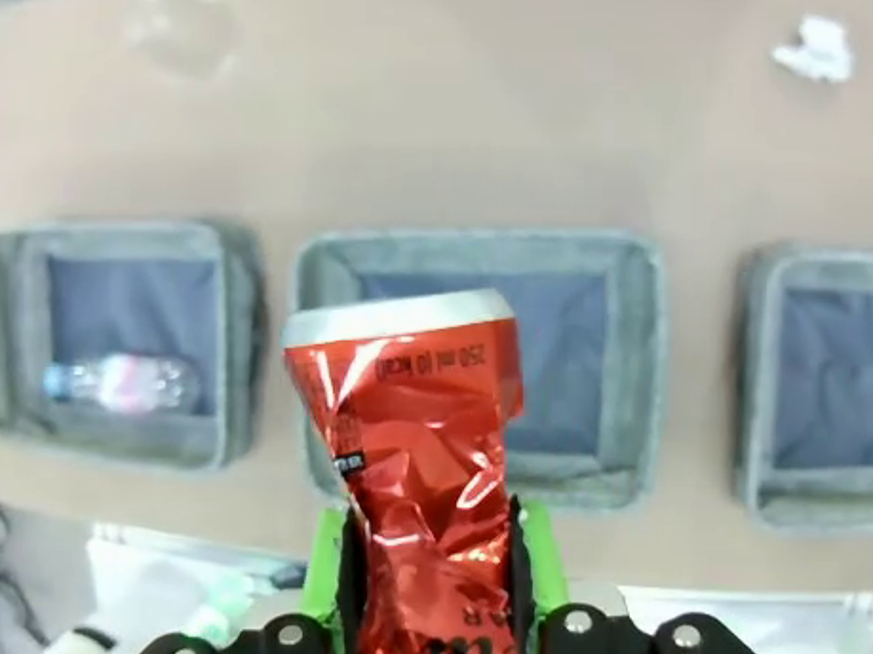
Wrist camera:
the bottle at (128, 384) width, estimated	5.6 cm
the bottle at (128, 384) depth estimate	62.8 cm
